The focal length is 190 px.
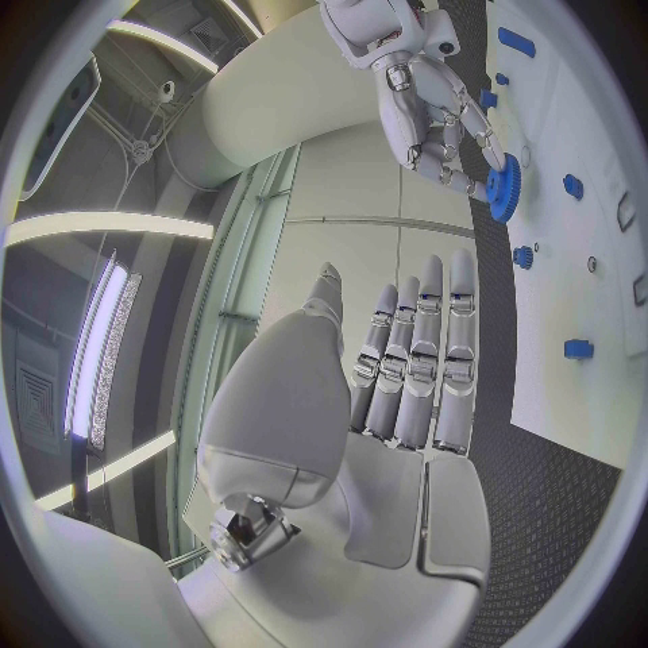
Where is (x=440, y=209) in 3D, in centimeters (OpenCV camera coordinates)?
(62.7, -50.7, 81.7)

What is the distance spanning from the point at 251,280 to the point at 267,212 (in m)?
0.662

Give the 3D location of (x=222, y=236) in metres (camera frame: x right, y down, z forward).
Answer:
(-1.038, -0.703, 1.577)

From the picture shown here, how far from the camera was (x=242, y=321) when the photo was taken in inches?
71.61

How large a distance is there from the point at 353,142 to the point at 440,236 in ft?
2.669

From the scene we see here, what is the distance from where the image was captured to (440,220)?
81.5cm

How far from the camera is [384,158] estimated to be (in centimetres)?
95.3

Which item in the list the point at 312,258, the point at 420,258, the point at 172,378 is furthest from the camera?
the point at 172,378

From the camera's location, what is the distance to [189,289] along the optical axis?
1.431m

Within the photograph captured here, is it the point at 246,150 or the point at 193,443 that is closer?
the point at 246,150

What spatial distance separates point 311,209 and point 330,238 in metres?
0.237

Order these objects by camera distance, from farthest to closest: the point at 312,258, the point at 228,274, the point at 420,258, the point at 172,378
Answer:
the point at 228,274 > the point at 172,378 > the point at 312,258 > the point at 420,258

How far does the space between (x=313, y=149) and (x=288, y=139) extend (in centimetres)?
22.0

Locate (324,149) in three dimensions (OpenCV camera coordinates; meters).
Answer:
(-0.013, -1.047, 1.127)

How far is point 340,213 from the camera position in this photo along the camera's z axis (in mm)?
1024

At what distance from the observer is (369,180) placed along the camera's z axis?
97.7 cm

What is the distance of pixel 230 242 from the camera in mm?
1757

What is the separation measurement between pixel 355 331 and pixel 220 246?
1.571 m

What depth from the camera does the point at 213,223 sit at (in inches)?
59.73

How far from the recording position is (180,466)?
135.7cm

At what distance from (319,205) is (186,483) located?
8.333 ft

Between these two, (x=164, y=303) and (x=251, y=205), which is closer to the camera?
(x=164, y=303)
